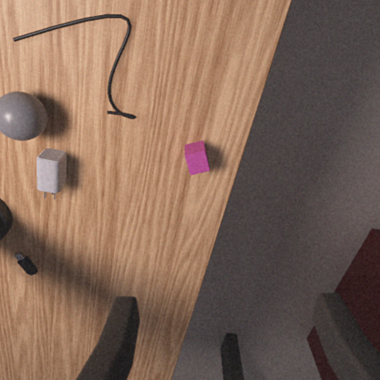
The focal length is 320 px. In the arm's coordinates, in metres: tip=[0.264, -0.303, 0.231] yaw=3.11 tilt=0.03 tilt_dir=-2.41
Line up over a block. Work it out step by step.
Block: at (196, 157)
Where the gripper would land: (197, 92)
Error right in the picture ≈ -0.003 m
Error up in the picture ≈ -0.071 m
Picture right, in the arm's axes = (cos(yaw), sin(yaw)) = (cos(3.11), sin(3.11)) = (-1.000, 0.032)
Picture up, in the arm's axes = (-sin(yaw), cos(yaw)) = (-0.032, -1.000)
Move = error right × picture right + error up × picture up = -0.003 × (-1.000, 0.032) + (-0.071) × (-0.032, -1.000) = (0.005, 0.071) m
Target = tip + move = (0.264, -0.303) + (0.005, 0.071) = (0.269, -0.232) m
Distance to move = √(0.005² + 0.071²) = 0.071 m
Lined up already (within 0.02 m)? 0.071 ≥ 0.02, so no
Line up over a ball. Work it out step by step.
Ball: at (19, 116)
Where the gripper would land: (197, 92)
Error right in the picture ≈ -0.196 m
Error up in the picture ≈ -0.008 m
Picture right, in the arm's axes = (cos(yaw), sin(yaw)) = (cos(3.11), sin(3.11)) = (-1.000, 0.032)
Picture up, in the arm's axes = (-sin(yaw), cos(yaw)) = (-0.032, -1.000)
Move = error right × picture right + error up × picture up = -0.196 × (-1.000, 0.032) + (-0.008) × (-0.032, -1.000) = (0.196, 0.002) m
Target = tip + move = (0.264, -0.303) + (0.196, 0.002) = (0.460, -0.301) m
Distance to move = √(0.196² + 0.002²) = 0.196 m
Lined up already (within 0.02 m)? 0.196 ≥ 0.02, so no
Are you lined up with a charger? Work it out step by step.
Charger: at (51, 171)
Where the gripper would land: (197, 92)
Error right in the picture ≈ -0.185 m
Error up in the picture ≈ -0.085 m
Picture right, in the arm's axes = (cos(yaw), sin(yaw)) = (cos(3.11), sin(3.11)) = (-1.000, 0.032)
Picture up, in the arm's axes = (-sin(yaw), cos(yaw)) = (-0.032, -1.000)
Move = error right × picture right + error up × picture up = -0.185 × (-1.000, 0.032) + (-0.085) × (-0.032, -1.000) = (0.188, 0.079) m
Target = tip + move = (0.264, -0.303) + (0.188, 0.079) = (0.452, -0.224) m
Distance to move = √(0.188² + 0.079²) = 0.204 m
Lined up (within 0.02 m)? 0.204 ≥ 0.02, so no
